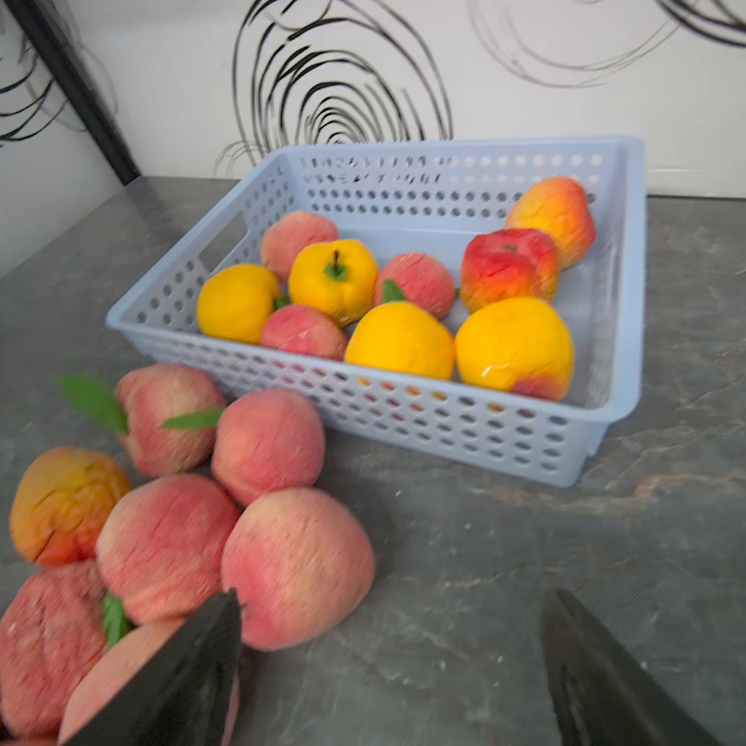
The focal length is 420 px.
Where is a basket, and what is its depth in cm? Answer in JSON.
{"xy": [405, 198], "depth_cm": 41.9}
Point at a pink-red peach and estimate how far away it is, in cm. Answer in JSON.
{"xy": [168, 526], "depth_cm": 20.7}
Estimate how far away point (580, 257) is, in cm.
33.0
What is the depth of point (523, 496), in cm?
25.0
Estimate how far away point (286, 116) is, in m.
0.56
